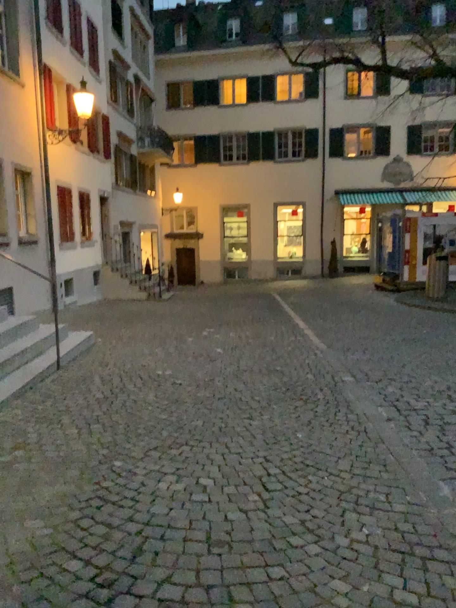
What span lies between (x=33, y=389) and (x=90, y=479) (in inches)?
81.5

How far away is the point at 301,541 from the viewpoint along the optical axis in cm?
251

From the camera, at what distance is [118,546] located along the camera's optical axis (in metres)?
2.38

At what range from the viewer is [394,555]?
2.44 metres

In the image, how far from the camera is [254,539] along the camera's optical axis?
2496mm

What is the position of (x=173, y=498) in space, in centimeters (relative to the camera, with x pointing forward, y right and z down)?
(286, -30, 114)

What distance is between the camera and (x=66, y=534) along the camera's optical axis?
8.07 feet

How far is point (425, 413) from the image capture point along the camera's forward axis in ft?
14.5

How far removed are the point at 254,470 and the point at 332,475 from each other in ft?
1.67

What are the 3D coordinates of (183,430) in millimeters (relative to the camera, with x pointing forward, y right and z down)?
(3992, -348, 1046)

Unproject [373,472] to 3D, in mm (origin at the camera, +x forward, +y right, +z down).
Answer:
(3340, 963, 1158)

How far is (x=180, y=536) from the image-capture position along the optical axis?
2.48m

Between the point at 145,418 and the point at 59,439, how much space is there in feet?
2.50

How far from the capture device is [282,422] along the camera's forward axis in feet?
13.9

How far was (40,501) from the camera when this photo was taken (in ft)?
9.13
